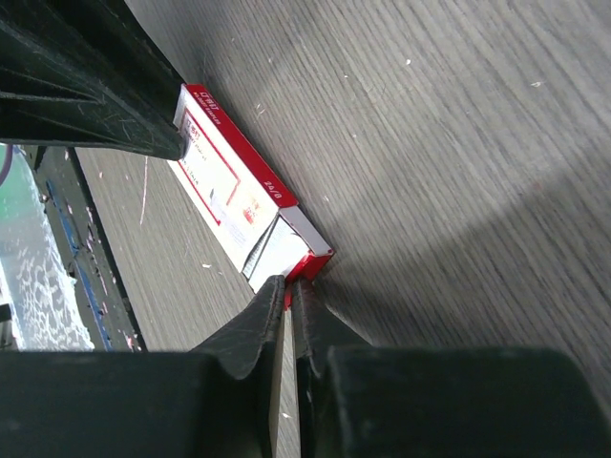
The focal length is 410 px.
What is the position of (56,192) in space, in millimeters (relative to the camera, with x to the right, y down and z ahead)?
(-224, -33, 364)

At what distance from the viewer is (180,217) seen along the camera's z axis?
21.2cm

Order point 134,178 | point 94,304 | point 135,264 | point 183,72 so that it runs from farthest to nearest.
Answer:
point 94,304 > point 135,264 > point 134,178 > point 183,72

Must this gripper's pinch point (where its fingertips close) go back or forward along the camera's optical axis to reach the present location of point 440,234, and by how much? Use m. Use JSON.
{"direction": "back", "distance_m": 0.037}

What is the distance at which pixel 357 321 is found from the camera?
0.14 meters

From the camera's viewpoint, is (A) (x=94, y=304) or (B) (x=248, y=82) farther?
(A) (x=94, y=304)

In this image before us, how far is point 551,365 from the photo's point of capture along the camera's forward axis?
3.4 centimetres

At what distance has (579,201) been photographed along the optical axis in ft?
0.29

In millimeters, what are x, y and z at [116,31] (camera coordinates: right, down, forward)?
(-70, -73, 152)

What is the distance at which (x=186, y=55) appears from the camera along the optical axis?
0.599 feet

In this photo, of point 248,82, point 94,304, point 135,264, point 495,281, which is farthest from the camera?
point 94,304

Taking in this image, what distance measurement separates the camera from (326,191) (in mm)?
138

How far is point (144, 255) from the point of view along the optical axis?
0.25m

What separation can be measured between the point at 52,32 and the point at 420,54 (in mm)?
113

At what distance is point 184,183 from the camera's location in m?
0.17

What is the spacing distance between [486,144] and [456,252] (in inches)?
1.12

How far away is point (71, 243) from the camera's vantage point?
35.2 cm

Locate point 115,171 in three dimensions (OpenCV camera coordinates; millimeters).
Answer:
(-122, -37, 263)

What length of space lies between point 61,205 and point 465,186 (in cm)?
36.1

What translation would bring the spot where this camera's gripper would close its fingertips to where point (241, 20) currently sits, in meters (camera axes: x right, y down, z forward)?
(-0.017, -0.098, 0.004)

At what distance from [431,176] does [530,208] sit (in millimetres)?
26

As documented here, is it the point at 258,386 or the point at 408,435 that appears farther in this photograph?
the point at 258,386

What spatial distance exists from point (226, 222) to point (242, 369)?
100 mm

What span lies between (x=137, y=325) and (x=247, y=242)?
0.594ft

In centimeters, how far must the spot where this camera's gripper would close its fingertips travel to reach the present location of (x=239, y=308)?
4.8

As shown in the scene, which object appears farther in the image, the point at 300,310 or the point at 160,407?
the point at 300,310

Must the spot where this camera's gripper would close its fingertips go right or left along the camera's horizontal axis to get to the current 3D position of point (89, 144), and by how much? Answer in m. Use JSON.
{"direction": "left", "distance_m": 0.080}
